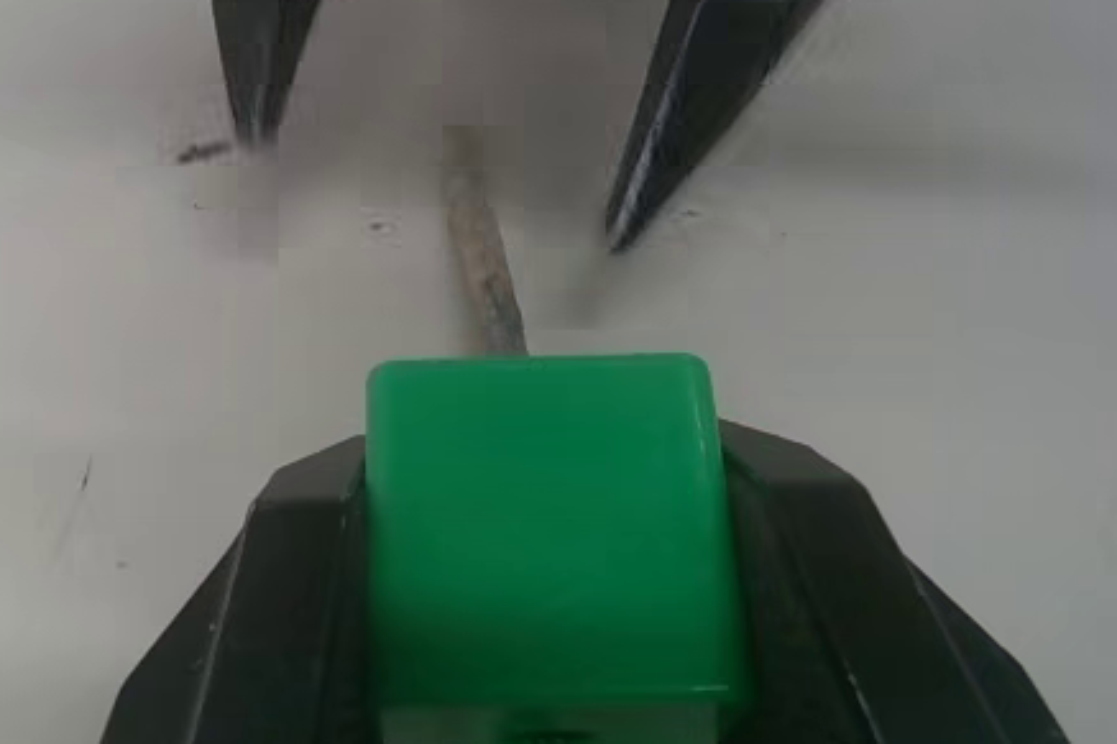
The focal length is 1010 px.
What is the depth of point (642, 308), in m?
0.116
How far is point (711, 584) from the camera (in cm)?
7.4
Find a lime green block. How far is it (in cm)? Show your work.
Position in the image: (553, 573)
Edge pixels: (551, 360), (561, 735)
Span in pixels = √((561 - 551)² + (735 - 360)²) = 375 px
True span ≈ 2.9 cm
Depth = focal length × true span / span in pixels = 1010 × 2.9 / 375 = 7.8 cm
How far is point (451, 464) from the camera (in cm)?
8.0
